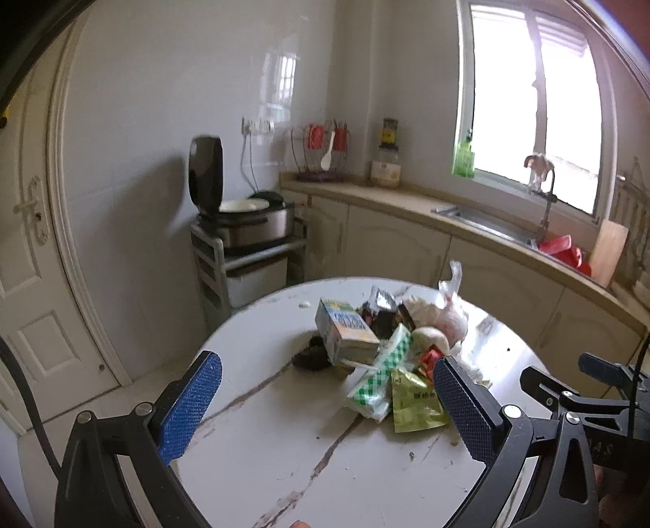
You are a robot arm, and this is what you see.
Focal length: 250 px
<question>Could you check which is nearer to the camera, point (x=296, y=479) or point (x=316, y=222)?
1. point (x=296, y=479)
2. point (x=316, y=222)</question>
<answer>1.</answer>
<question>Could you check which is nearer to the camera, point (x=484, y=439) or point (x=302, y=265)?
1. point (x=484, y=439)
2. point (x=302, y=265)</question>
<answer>1.</answer>
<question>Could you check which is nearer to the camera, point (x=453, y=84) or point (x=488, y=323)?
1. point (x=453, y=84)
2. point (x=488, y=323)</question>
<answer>2.</answer>
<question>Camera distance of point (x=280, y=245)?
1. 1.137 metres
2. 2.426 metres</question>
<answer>1.</answer>
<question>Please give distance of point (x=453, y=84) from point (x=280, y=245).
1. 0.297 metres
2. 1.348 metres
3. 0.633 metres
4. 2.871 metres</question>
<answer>2.</answer>
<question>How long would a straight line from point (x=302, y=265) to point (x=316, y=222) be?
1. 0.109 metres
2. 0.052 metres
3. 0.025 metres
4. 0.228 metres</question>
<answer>4.</answer>
